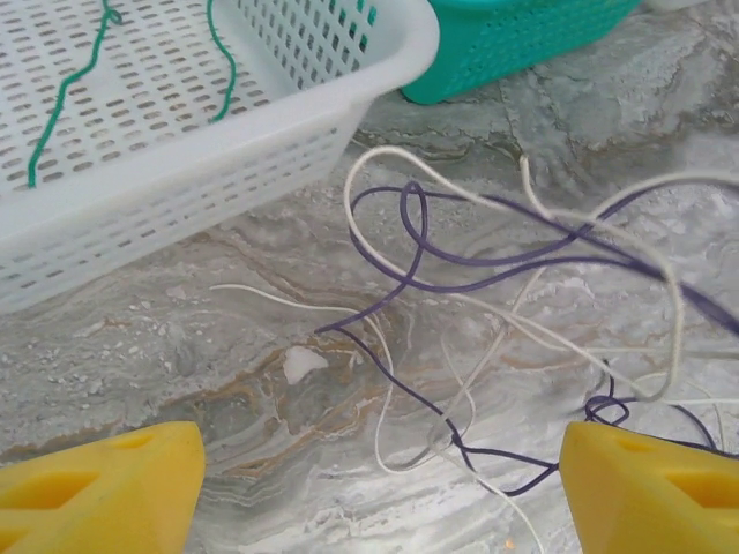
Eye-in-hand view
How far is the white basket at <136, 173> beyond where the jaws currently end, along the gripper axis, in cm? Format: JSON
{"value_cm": 7}

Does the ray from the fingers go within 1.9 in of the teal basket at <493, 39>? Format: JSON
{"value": false}

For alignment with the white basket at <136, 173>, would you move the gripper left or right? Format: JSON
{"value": "left"}

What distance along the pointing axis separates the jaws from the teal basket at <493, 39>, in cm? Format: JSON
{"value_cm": 22}

